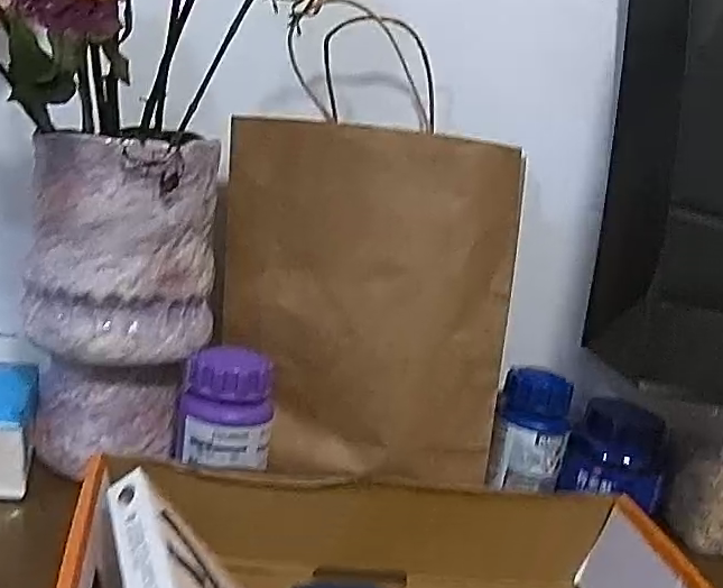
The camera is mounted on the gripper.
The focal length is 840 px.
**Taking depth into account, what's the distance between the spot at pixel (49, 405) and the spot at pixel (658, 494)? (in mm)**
~464 millimetres

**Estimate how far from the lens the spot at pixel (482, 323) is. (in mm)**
582 millimetres, roughly.

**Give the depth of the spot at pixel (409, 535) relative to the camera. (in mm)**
The depth is 483 millimetres.

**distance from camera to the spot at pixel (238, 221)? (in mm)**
577 millimetres from the camera.

